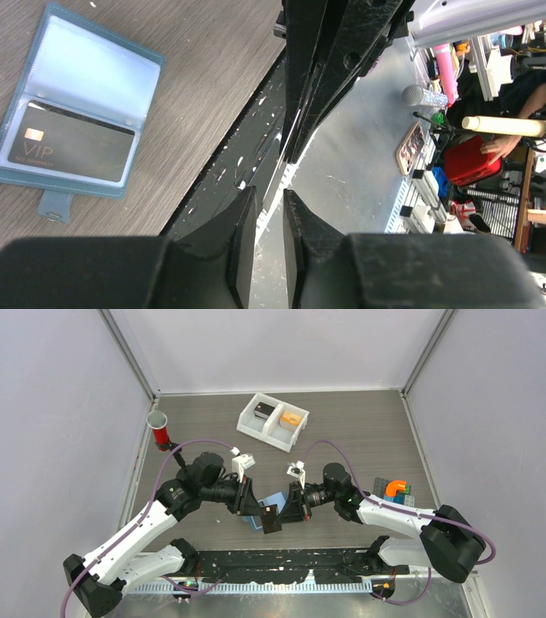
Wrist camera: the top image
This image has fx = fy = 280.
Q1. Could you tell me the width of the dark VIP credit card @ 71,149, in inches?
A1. 2.1 in

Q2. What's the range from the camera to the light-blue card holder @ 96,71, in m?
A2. 0.256 m

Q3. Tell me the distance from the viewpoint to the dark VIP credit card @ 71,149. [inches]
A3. 9.8 in

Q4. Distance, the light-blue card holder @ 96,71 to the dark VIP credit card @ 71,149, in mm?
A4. 75 mm

